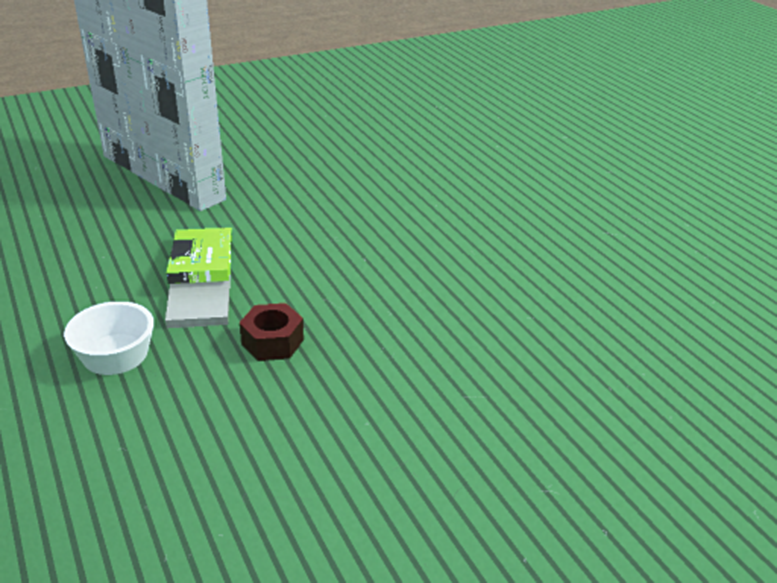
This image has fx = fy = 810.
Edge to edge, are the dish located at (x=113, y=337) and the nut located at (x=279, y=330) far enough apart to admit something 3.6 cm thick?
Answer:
yes
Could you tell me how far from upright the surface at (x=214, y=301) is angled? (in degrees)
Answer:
90
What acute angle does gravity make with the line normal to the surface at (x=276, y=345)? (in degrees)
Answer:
89
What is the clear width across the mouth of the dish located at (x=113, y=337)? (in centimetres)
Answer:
5.1
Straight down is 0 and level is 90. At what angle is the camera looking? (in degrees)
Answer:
54
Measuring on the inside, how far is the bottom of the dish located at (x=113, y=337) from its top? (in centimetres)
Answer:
2.1
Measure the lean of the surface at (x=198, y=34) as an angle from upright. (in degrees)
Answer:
0
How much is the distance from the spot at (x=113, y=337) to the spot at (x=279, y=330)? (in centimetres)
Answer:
12.1
